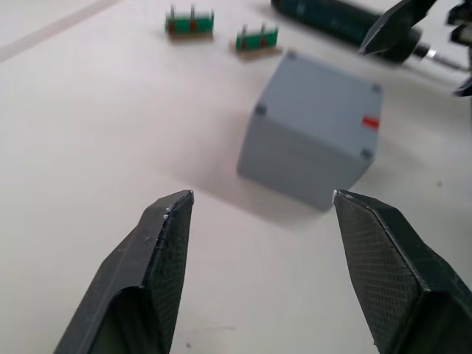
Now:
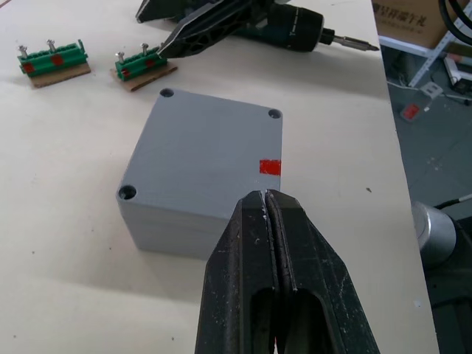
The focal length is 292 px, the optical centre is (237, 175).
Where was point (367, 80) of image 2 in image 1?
[451, 100]
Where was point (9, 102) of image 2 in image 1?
[151, 49]
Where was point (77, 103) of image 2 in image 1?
[201, 61]
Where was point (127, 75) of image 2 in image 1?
[243, 48]
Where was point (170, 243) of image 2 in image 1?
[271, 171]
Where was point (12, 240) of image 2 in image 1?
[145, 143]
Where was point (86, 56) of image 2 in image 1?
[213, 27]
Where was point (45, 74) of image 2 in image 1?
[181, 35]
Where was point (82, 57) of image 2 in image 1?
[211, 25]
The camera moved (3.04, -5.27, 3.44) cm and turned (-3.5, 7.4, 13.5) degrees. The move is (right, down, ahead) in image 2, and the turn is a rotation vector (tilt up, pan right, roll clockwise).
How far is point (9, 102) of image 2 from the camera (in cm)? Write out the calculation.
In image 1: (151, 49)
Lens distortion: small
With the camera's turn undone = (151, 49) rotated by (3.5, -7.4, -13.5) degrees = (73, 50)
Shift in x = 73 - 9 = 64 px
Pixels from centre = 73 - 237 = -164 px
Depth = (focal length * move right - pixels from centre * move ahead) / shift = (292 * 3.04 - (-164) * 3.44) / 64 = (887.68 - (-564.16)) / 64 = 1451.84 / 64 = 22.7 cm
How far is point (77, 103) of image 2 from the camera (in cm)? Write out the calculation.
In image 1: (201, 61)
Lens distortion: small
With the camera's turn undone = (201, 61) rotated by (3.5, -7.4, -13.5) degrees = (131, 53)
Shift in x = 131 - 77 = 54 px
Pixels from centre = 131 - 237 = -106 px
Depth = (focal length * move right - pixels from centre * move ahead) / shift = (292 * 3.04 - (-106) * 3.44) / 54 = (887.68 - (-364.64)) / 54 = 1252.32 / 54 = 23.2 cm
